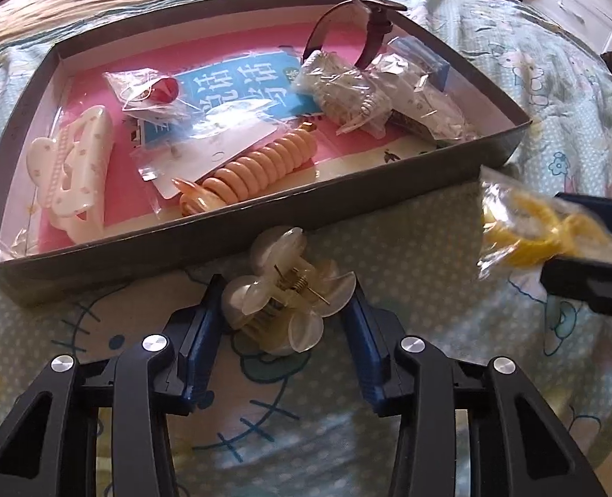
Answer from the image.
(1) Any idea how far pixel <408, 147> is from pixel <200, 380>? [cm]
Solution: 16.0 centimetres or so.
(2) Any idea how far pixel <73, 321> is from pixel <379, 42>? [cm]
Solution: 20.9 centimetres or so.
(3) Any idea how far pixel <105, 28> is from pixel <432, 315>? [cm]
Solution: 30.9 centimetres or so.
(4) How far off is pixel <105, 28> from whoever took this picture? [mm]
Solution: That's 179 millimetres.
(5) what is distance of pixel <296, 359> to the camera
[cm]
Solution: 11.3 centimetres or so.
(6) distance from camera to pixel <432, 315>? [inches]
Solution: 4.9 inches or so.
